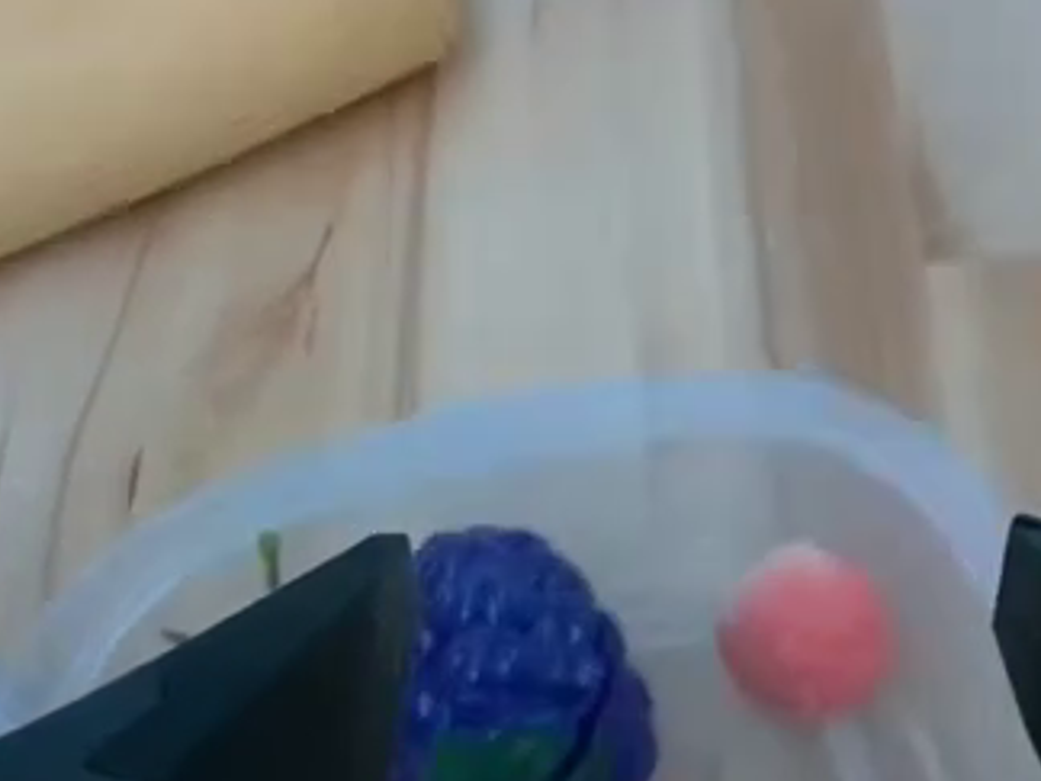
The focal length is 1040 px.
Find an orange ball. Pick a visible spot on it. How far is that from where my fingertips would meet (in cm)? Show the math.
Where the fingertips would meet: pixel (697, 575), depth: about 11.0 cm
Orange ball: pixel (808, 637), depth: about 17.0 cm
Forward = object depth - fingertip depth = 17.0 - 11.0 = 6.0 cm
Right of the fingertips: about 2.4 cm
Down from the fingertips: about 2.1 cm
Straight-line distance = sqrt(forward^2 + right^2 + down^2) = sqrt(6.0^2 + 2.4^2 + 2.1^2) = 6.8 cm
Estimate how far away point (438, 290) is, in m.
0.241
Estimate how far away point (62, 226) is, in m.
0.263
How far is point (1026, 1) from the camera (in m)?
0.248
